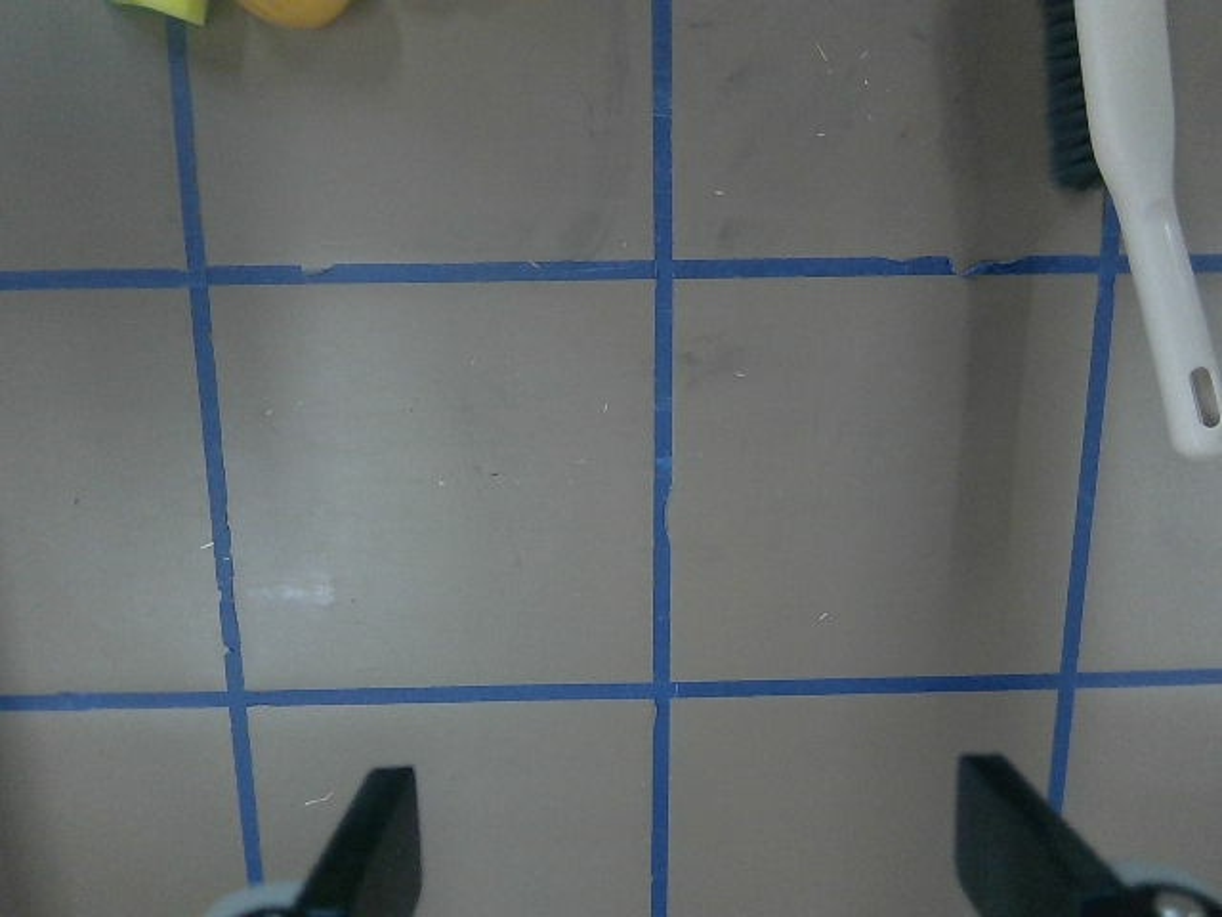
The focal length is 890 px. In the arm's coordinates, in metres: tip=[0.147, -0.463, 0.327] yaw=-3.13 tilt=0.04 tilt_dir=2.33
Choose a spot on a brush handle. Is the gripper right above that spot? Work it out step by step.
Brush handle: pixel (1156, 228)
Going straight down, the gripper lands at: (626, 487)
Gap right in the image ≈ 0.241 m
Gap up in the image ≈ 0.125 m
Image right, in the arm's axes = (cos(yaw), sin(yaw)) = (cos(-3.13), sin(-3.13)) = (-1.000, -0.012)
Image up, in the arm's axes = (-sin(yaw), cos(yaw)) = (0.012, -1.000)
Move = gap right * image right + gap up * image up = 0.241 * (-1.000, -0.012) + 0.125 * (0.012, -1.000) = (-0.239, -0.128) m
New position = tip + move = (0.147, -0.463) + (-0.239, -0.128) = (-0.092, -0.591) m
Distance to move = sqrt((-0.239)^2 + (-0.128)^2) = 0.271 m
Lined up (within 0.02 m)? 0.271 >= 0.02, so no
